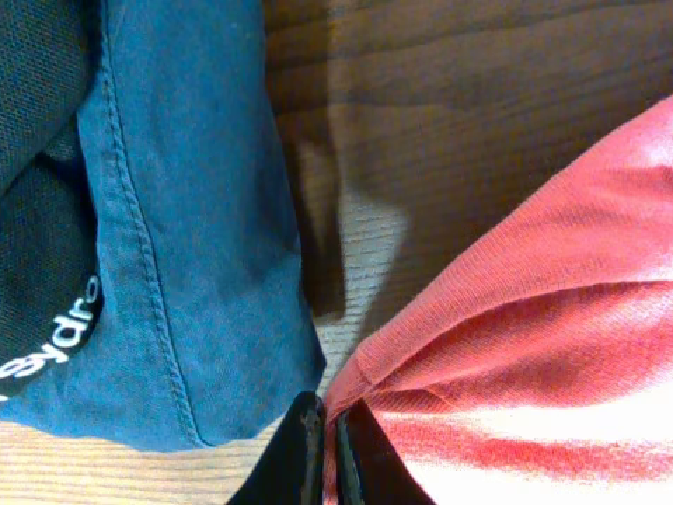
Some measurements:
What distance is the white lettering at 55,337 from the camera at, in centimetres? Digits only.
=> 11.9
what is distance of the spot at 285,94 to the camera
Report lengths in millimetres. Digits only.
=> 162
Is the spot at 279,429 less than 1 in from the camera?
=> no
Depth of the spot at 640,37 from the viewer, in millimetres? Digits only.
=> 130
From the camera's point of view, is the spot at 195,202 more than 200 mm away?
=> no
